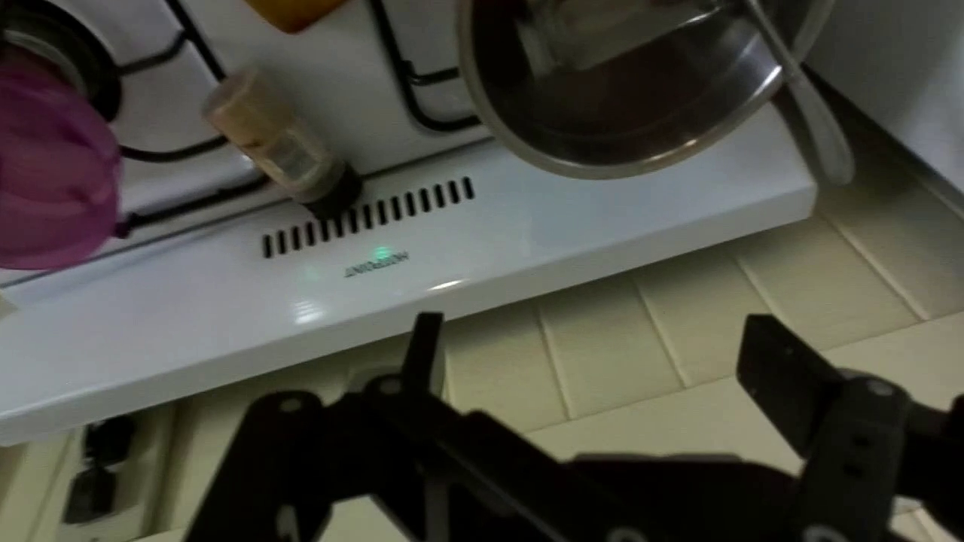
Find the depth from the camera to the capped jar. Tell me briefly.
Maybe 34.3 centimeters.
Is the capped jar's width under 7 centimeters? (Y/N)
Y
